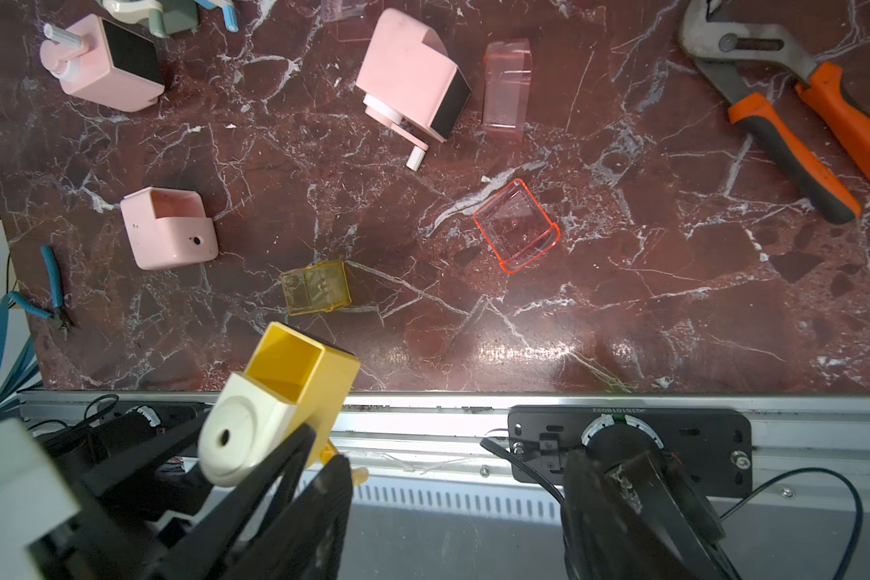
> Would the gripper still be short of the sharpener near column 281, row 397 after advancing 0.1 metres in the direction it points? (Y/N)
N
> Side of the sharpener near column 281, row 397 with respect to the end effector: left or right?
Should be left.
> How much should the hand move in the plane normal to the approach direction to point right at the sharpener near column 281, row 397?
It's 0.103 metres left and 0.050 metres down.
